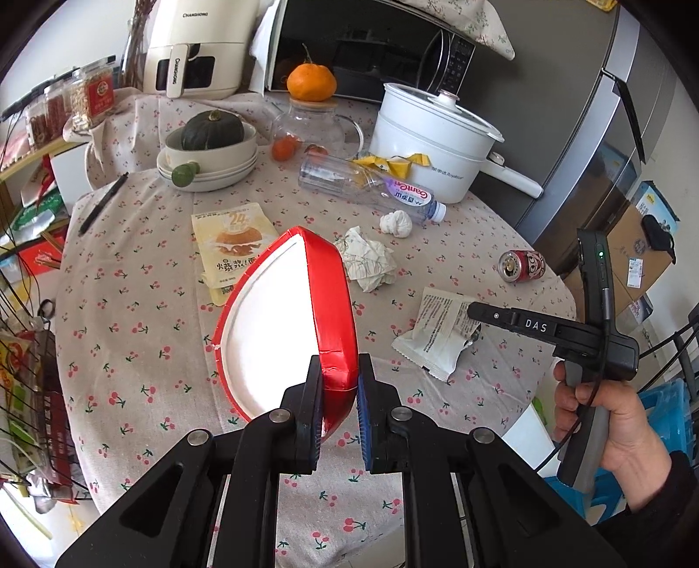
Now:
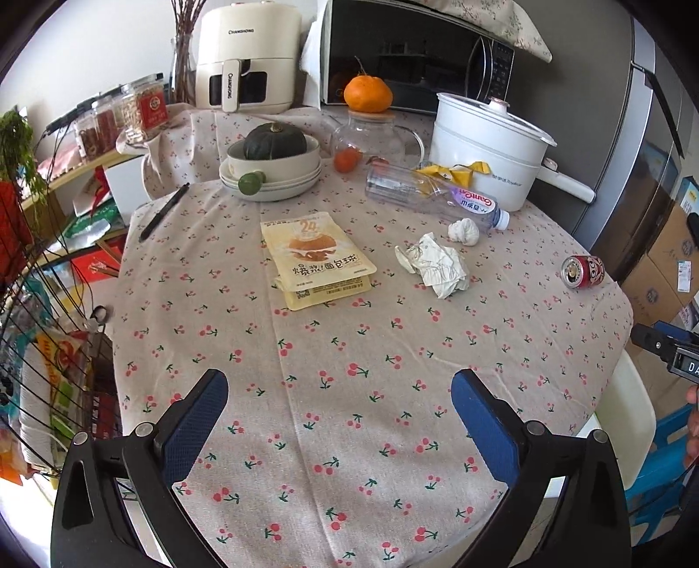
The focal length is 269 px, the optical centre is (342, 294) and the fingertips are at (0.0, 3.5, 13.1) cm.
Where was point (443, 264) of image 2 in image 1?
[368, 258]
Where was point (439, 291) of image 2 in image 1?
[364, 285]
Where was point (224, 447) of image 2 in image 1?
[159, 443]
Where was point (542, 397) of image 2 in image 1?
[471, 391]
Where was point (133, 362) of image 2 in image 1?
[74, 362]
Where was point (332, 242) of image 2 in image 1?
[258, 236]
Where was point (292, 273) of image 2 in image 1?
[216, 269]
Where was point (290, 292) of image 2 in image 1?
[214, 289]
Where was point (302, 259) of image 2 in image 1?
[228, 254]
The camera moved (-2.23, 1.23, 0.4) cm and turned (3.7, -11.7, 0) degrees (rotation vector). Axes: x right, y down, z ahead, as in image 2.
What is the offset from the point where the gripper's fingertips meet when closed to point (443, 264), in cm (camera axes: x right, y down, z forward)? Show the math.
Match in image 1: (368, 258)
Lens distortion: too large to triangulate
Estimated depth ~ 27.4 cm
Right of the camera ~ 10.9 cm
Down from the camera ~ -3.3 cm
Offset = (right, down, depth) - fingertips = (10.9, -3.3, 27.4) - (0.0, 3.5, 13.1) = (10.9, -6.8, 14.3) cm
Between the fingers? no
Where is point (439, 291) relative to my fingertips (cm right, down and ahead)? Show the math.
Match in image 1: (364, 285)
Lens distortion: too large to triangulate
Estimated depth ~ 28.4 cm
Right of the camera ~ 10.8 cm
Down from the camera ~ -0.4 cm
Offset = (right, down, depth) - fingertips = (10.8, -0.4, 28.4) - (0.0, 3.5, 13.1) = (10.8, -3.9, 15.3) cm
Between the fingers? no
